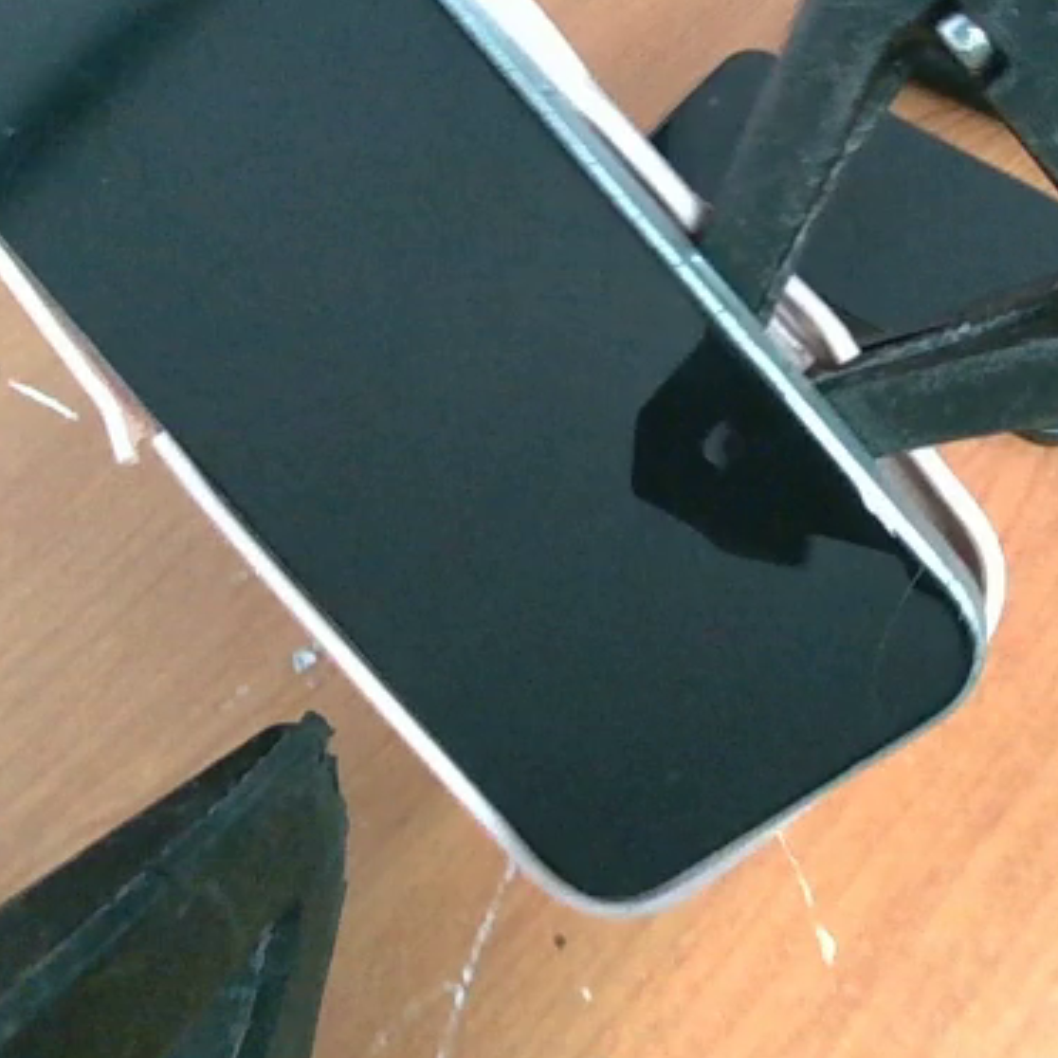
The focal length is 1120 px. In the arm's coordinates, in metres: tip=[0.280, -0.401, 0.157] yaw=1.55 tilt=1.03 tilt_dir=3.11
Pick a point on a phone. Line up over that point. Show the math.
Phone: at (405, 300)
Going straight down, the gripper lands at: (702, 912)
Gap right in the picture ~ -0.037 m
Gap up in the picture ~ 0.060 m
Picture right, in the arm's axes = (cos(yaw), sin(yaw)) = (cos(1.55), sin(1.55)) = (0.021, 1.000)
Picture up, in the arm's axes = (-sin(yaw), cos(yaw)) = (-1.000, 0.021)
Move = gap right * picture right + gap up * picture up = -0.037 * (0.021, 1.000) + 0.060 * (-1.000, 0.021) = (-0.061, -0.036) m
New position = tip + move = (0.280, -0.401) + (-0.061, -0.036) = (0.219, -0.437) m
Length of the move = sqrt((-0.061)**2 + (-0.036)**2) = 0.071 m
Lined up before moving (within 0.02 m)? 0.071 >= 0.02, so no
